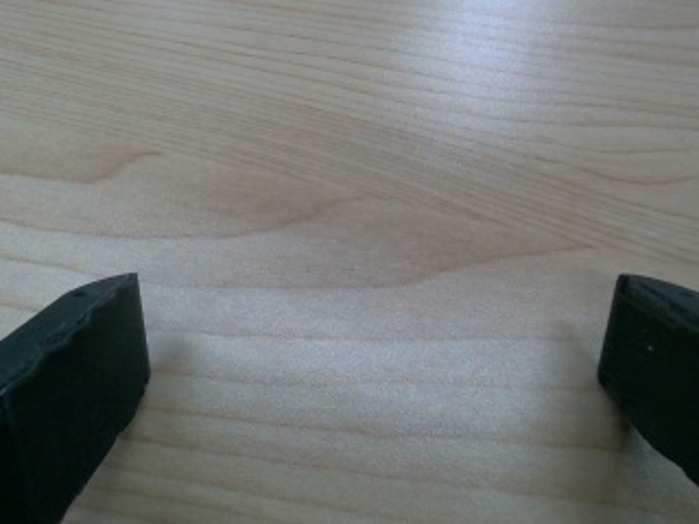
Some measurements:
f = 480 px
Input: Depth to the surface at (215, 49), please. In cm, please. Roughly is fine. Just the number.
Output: 14
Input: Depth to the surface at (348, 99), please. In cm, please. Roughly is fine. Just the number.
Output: 13
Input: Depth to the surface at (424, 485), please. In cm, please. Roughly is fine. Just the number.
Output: 9
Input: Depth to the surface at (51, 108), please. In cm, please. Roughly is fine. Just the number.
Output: 13
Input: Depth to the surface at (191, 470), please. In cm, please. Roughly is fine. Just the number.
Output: 9
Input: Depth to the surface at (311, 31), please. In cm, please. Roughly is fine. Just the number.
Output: 14
